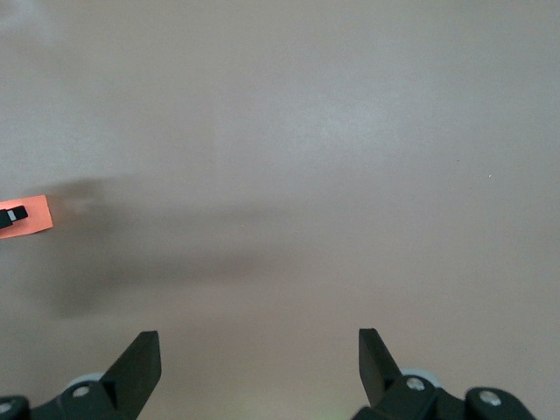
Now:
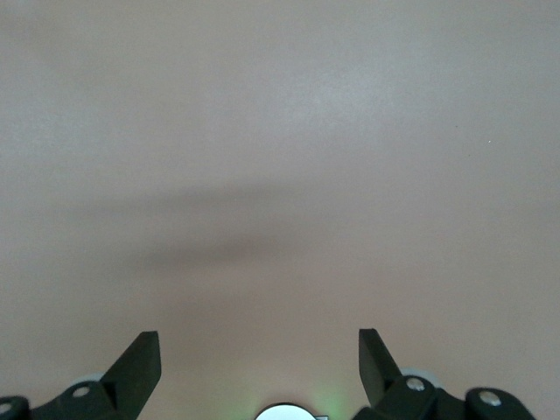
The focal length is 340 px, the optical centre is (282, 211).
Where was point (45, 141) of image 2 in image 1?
[60, 163]
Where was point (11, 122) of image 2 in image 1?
[29, 144]
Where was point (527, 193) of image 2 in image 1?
[527, 227]
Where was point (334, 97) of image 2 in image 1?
[341, 130]
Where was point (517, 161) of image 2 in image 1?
[517, 195]
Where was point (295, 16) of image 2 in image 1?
[305, 54]
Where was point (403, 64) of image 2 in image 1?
[407, 101]
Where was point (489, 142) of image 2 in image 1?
[490, 176]
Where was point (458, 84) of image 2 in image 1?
[460, 121]
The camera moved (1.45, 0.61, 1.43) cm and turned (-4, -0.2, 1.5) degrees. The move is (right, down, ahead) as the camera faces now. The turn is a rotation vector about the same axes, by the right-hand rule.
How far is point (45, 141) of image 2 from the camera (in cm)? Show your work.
In image 1: (60, 163)
Lens distortion: small
Without the rotation = (60, 163) rotated by (4, 0.2, -1.5) degrees = (58, 145)
Disparity in x = 58 - 45 = 13 px
Pixels from centre = 58 - 282 = -224 px
Depth = (focal length × move right - pixels from centre × move ahead) / disparity = (340 × 1.45 - (-224) × 1.43) / 13 = (493 - (-320.32)) / 13 = 813.32 / 13 = 62.6 cm
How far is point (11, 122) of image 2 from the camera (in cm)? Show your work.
In image 1: (29, 144)
Lens distortion: small
Without the rotation = (29, 144) rotated by (4, 0.2, -1.5) degrees = (25, 126)
Disparity in x = 25 - 11 = 14 px
Pixels from centre = 25 - 282 = -257 px
Depth = (focal length × move right - pixels from centre × move ahead) / disparity = (340 × 1.45 - (-257) × 1.43) / 14 = (493 - (-367.51)) / 14 = 860.51 / 14 = 61.5 cm
